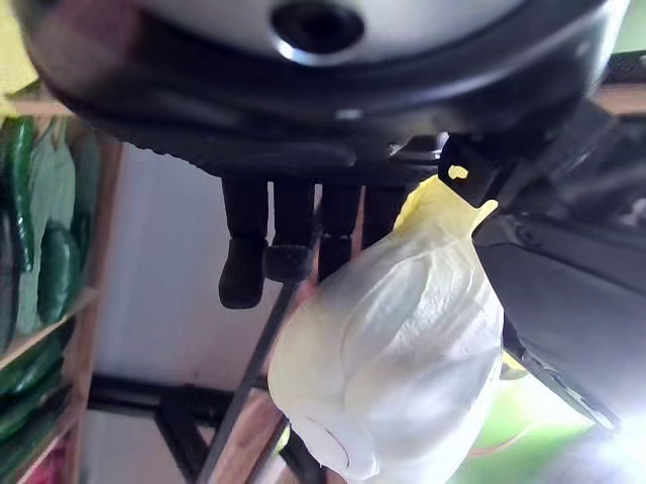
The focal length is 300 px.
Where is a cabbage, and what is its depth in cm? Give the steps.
Pixel: (397, 358)
Edge pixels: (339, 270), (488, 406)
Span in pixels = √((488 - 339)² + (406 - 270)²) = 202 px
Real span ≈ 5.9 cm
Distance = focal length × real span / span in pixels = 300 × 5.9 / 202 = 8.8 cm
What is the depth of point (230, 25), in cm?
4.1
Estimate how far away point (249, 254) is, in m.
0.132
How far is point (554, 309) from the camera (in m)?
0.071
